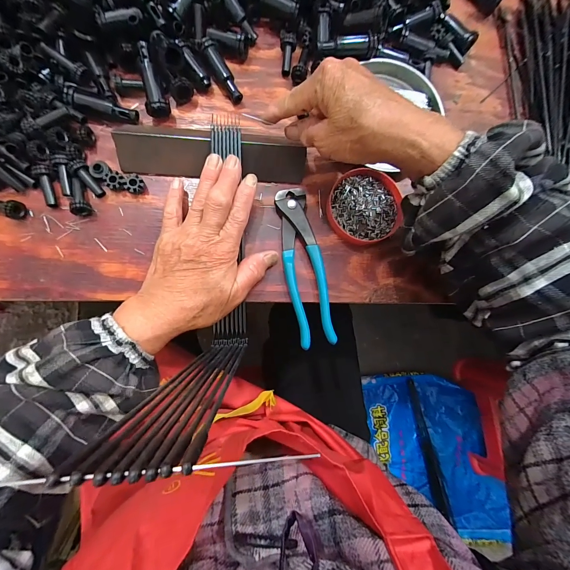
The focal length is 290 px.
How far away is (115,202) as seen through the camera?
0.976 feet

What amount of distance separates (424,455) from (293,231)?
108.4cm

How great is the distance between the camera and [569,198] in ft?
0.642

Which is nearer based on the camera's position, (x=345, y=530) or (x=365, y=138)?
(x=345, y=530)

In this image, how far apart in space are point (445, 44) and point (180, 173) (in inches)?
13.91

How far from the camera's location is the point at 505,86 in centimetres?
36.5

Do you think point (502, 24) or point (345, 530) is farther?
point (502, 24)

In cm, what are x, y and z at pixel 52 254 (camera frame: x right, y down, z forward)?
(-23.2, -3.0, 28.5)

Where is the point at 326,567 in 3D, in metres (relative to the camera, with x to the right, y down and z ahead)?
(0.019, 0.132, 0.133)

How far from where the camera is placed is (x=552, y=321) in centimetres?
19.7

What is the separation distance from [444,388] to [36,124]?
4.009ft

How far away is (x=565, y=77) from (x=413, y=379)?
92.2 cm

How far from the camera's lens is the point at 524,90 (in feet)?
1.170

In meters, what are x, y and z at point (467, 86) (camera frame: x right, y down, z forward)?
(0.228, -0.249, 0.357)

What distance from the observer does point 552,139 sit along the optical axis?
0.338 meters

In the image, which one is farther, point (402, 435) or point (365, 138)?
point (402, 435)

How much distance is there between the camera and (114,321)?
238 mm

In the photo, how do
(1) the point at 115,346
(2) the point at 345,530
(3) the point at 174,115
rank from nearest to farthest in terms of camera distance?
(2) the point at 345,530 < (1) the point at 115,346 < (3) the point at 174,115

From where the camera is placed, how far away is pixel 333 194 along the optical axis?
0.310m

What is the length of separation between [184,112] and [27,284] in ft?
0.790

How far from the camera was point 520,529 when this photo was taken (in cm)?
18.0

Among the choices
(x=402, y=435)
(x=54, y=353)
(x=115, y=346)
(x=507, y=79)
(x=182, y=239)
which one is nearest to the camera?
(x=54, y=353)

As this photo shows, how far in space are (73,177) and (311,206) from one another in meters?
0.244
